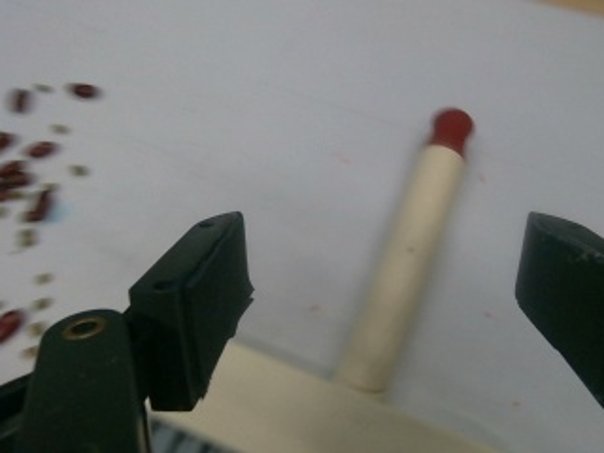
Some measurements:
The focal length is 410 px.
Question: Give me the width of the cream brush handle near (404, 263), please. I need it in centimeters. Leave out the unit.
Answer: 2.2

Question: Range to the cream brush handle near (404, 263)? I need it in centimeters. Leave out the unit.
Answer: 18.5

